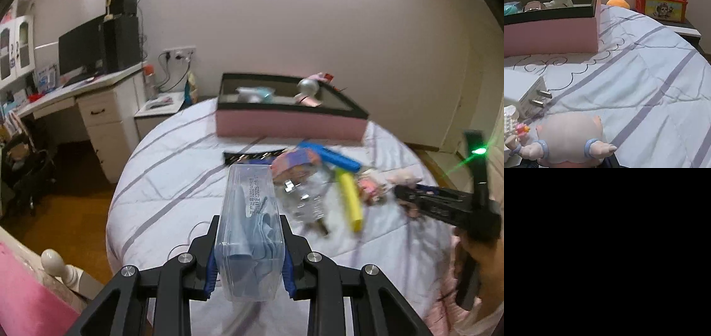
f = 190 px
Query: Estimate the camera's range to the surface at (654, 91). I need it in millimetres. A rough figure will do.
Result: 170 millimeters
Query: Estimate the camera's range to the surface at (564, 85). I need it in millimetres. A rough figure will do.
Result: 175 millimeters
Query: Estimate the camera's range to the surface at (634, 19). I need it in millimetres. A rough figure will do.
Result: 311 millimeters
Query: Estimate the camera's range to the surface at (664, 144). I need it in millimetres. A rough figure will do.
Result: 128 millimeters
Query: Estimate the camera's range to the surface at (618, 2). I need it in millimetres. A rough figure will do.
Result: 1028 millimeters
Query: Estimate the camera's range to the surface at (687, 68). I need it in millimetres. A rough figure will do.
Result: 201 millimeters
